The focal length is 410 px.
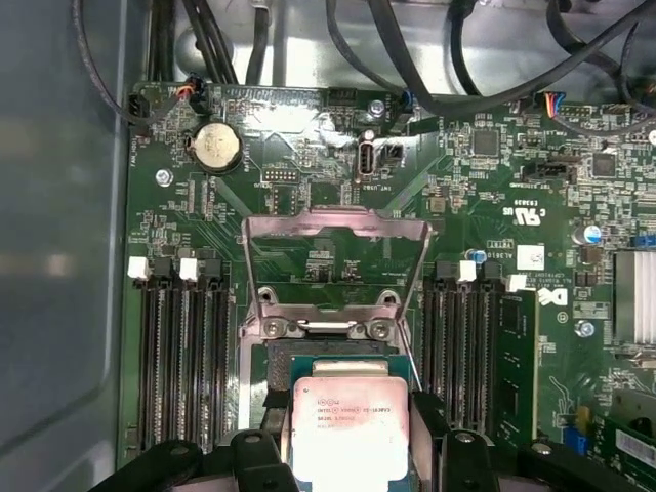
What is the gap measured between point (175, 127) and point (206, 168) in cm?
2.4

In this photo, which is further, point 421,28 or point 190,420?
point 421,28

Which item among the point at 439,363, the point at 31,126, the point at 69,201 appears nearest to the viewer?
the point at 31,126

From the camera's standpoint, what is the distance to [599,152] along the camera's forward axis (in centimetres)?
19.1

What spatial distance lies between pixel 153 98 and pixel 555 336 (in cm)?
21.4

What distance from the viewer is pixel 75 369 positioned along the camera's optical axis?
5.80 inches

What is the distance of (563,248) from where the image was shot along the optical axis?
0.19 meters

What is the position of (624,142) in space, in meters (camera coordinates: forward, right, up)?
(0.192, 0.143, 0.052)

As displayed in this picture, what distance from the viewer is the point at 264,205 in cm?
18.3

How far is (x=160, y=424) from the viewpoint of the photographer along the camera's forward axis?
0.579 feet

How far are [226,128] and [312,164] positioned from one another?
0.04 metres

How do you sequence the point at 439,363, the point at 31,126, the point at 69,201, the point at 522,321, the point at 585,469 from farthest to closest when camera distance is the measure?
1. the point at 439,363
2. the point at 522,321
3. the point at 69,201
4. the point at 31,126
5. the point at 585,469

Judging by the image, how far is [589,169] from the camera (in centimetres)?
19.1

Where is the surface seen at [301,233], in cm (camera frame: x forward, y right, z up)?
(17.6, -1.1, 0.8)

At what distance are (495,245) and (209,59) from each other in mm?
161

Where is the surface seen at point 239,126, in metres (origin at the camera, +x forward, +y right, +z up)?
(0.184, -0.039, 0.057)

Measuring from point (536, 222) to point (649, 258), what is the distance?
5.1cm

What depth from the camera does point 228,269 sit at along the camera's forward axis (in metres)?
0.18

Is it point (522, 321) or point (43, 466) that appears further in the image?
point (522, 321)

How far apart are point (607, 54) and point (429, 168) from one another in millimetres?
104

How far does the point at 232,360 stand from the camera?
179 millimetres

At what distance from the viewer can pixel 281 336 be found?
0.18 meters

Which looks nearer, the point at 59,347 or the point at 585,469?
the point at 585,469
